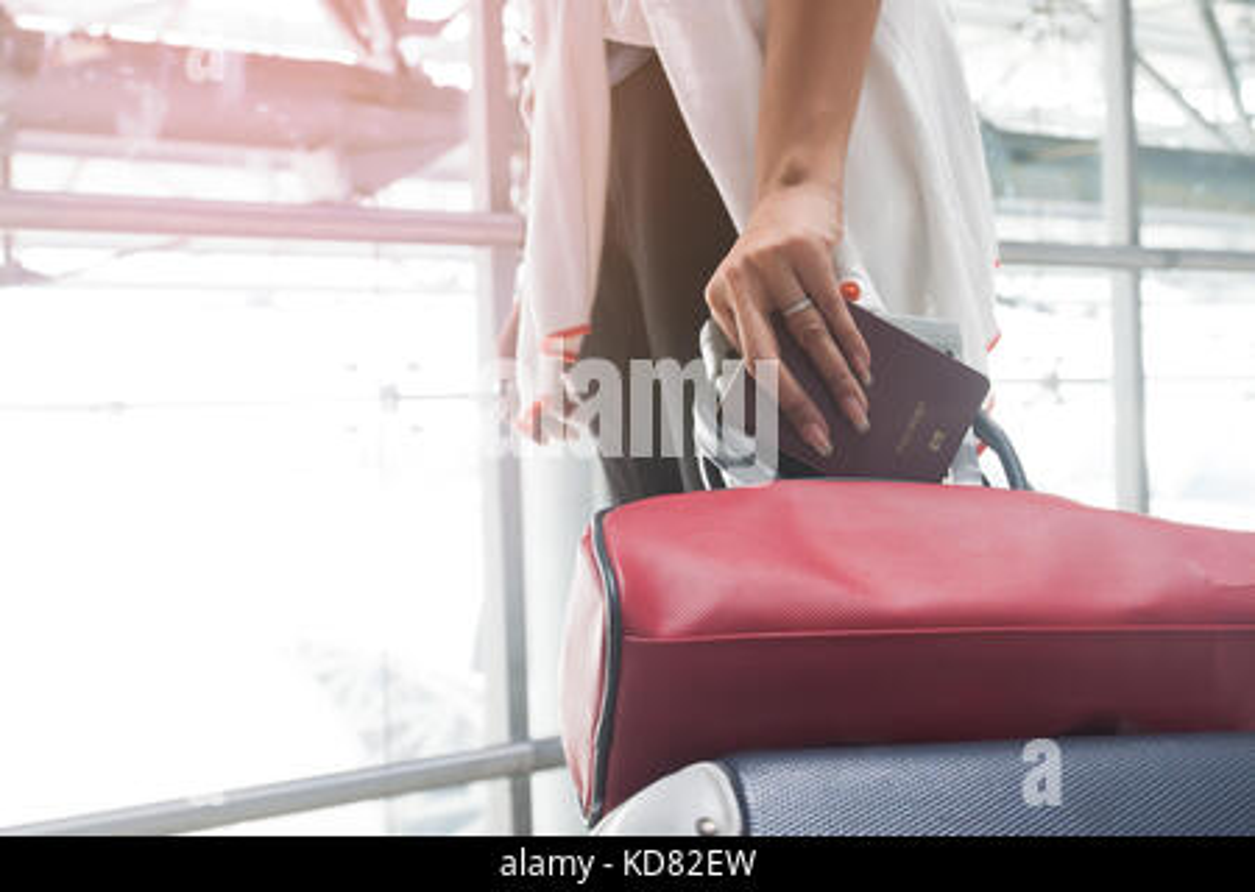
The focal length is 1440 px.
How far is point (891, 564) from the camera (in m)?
0.685
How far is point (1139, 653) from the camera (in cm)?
68.7
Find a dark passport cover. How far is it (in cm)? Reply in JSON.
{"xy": [896, 408], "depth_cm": 82.3}
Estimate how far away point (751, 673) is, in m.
0.658
